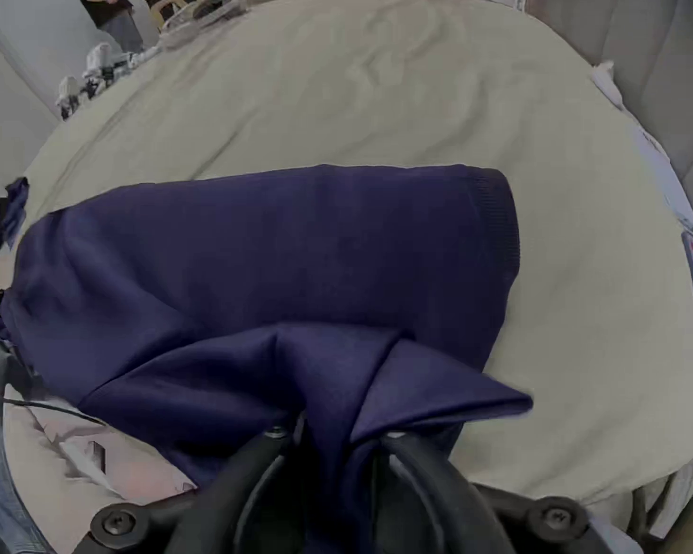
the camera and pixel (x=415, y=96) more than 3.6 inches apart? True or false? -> true
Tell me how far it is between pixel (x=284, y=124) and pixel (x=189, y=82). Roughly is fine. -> 11 inches
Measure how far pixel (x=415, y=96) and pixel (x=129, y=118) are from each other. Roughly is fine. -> It comes to 17 inches.
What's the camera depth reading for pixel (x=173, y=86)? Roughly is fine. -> 12 inches, roughly.
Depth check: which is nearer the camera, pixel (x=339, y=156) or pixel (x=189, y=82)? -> pixel (x=339, y=156)
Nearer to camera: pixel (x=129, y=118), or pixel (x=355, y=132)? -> Pixel (x=355, y=132) is closer.
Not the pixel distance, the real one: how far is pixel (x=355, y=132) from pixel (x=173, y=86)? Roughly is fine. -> About 14 inches.
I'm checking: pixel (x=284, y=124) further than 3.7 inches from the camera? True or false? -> true
